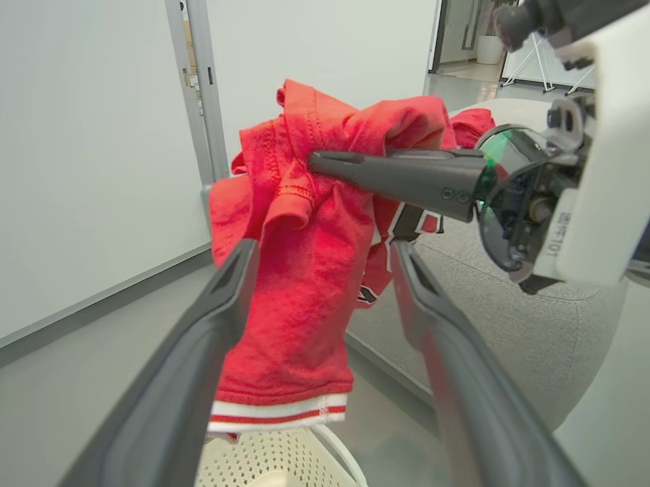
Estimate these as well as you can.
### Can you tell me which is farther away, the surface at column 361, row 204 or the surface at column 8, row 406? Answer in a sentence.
Between the surface at column 8, row 406 and the surface at column 361, row 204, the one that lies farther from the camera is the surface at column 8, row 406.

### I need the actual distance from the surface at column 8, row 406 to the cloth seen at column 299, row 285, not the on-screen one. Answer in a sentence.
The straight-line distance between the surface at column 8, row 406 and the cloth seen at column 299, row 285 is 766 mm.

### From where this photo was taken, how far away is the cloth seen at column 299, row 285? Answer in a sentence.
The range from the camera to the cloth seen at column 299, row 285 is 171 mm.

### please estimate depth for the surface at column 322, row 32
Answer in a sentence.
Looking through the camera, the surface at column 322, row 32 is about 889 mm away.

